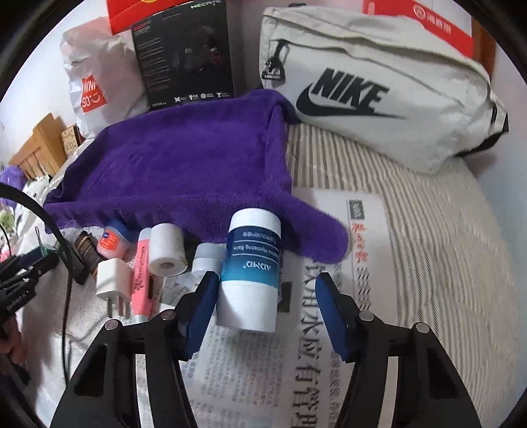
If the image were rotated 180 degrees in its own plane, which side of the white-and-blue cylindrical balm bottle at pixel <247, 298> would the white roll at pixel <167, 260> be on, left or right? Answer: right
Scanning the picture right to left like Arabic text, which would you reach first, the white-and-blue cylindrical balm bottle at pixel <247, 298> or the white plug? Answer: the white-and-blue cylindrical balm bottle
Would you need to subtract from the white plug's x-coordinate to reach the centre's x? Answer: no
